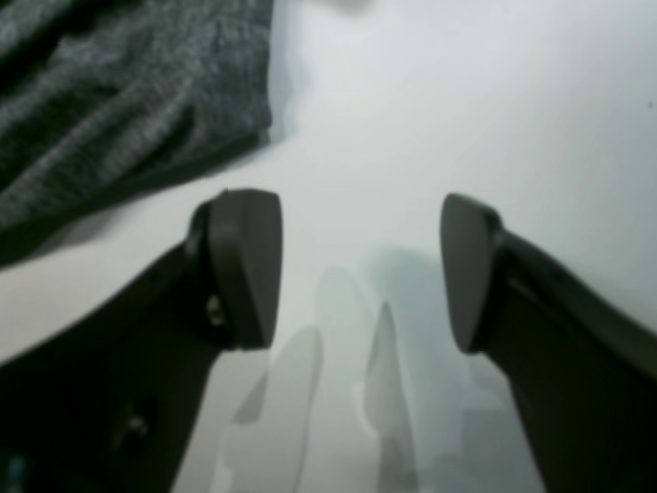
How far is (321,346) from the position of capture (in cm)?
15.8

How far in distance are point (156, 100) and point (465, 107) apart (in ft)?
0.430

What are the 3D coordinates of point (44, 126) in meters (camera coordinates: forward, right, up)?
(0.151, -0.107, 0.046)

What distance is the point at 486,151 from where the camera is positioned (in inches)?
6.63

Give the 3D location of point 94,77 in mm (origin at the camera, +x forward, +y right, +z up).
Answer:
(151, -89, 65)

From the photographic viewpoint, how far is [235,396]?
15.4 cm

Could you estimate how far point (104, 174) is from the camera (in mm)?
150

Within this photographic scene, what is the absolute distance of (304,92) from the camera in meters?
0.160

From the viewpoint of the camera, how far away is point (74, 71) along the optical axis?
15.1cm

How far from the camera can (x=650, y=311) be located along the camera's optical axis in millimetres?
175

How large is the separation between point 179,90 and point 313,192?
66 millimetres

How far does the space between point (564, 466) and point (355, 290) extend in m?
0.104

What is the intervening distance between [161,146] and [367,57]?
9.4 centimetres

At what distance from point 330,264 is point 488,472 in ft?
0.391

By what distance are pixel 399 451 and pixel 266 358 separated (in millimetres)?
71

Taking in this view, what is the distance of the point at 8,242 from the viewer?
0.147m

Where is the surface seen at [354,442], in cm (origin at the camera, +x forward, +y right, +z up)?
(15.9, 1.1, -8.4)

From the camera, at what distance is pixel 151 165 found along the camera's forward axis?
153mm
